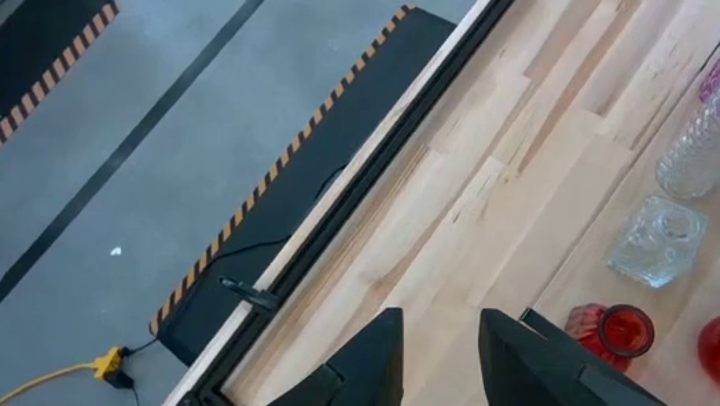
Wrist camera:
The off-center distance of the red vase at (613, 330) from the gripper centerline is 148 millimetres right.
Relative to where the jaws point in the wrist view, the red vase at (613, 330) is 118 millimetres down.
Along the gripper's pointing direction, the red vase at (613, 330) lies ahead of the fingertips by 204 millimetres.
